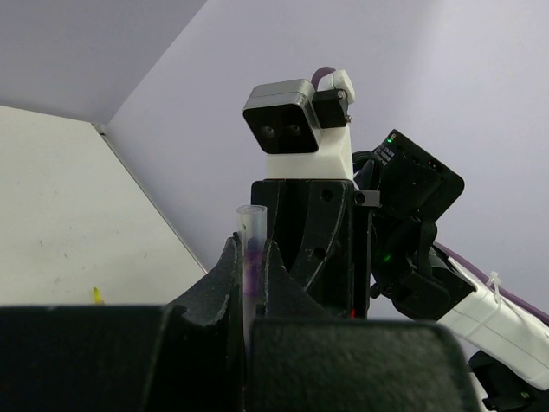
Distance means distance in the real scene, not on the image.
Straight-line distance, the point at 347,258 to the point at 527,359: 29 centimeters.
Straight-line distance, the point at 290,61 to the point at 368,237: 59 centimeters.
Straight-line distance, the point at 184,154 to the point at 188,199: 10 centimeters.
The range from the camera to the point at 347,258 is 19 centimeters.
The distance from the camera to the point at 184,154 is 78 centimeters.
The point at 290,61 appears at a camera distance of 70 centimeters.
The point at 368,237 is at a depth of 21 centimeters.
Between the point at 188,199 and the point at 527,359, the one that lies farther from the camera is the point at 188,199.
